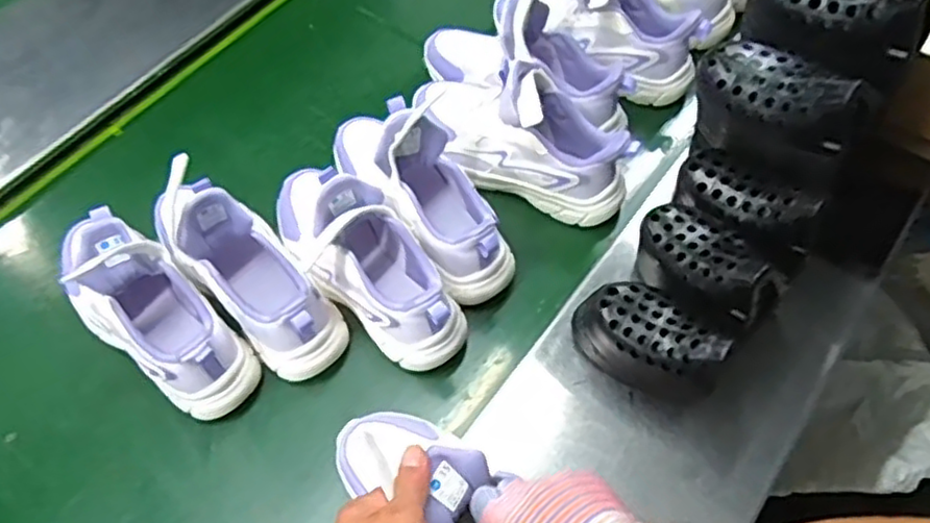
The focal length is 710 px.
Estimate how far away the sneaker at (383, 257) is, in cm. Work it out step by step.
Edge pixels: (293, 173), (445, 363)
Physical span across the view ≈ 23.6 cm
Apparent span = sqrt((445 - 293)^2 + (363 - 173)^2) = 243 px
Distance from the camera = focal length * physical span / apparent span = 710 * 23.6 / 243 = 69.0 cm
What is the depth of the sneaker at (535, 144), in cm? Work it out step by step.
Edge pixels: (430, 82), (618, 211)
Physical span across the view ≈ 24.3 cm
Apparent span = sqrt((618 - 430)^2 + (211 - 82)^2) = 228 px
Distance from the camera = focal length * physical span / apparent span = 710 * 24.3 / 228 = 75.7 cm
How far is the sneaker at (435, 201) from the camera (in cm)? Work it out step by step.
Edge pixels: (370, 117), (472, 306)
Physical span across the view ≈ 21.9 cm
Apparent span = sqrt((472 - 370)^2 + (306 - 117)^2) = 215 px
Distance from the camera = focal length * physical span / apparent span = 710 * 21.9 / 215 = 72.3 cm
